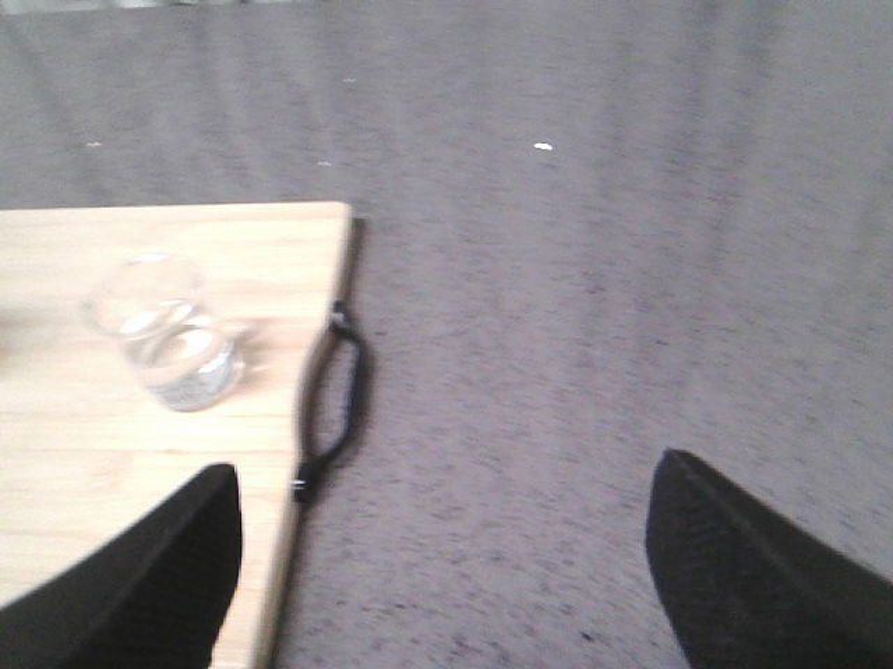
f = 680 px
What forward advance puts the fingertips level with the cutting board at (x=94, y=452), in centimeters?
17.6
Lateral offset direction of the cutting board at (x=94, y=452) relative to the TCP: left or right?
left
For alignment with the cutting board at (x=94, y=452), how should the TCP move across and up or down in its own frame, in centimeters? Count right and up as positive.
-16.1, -9.6
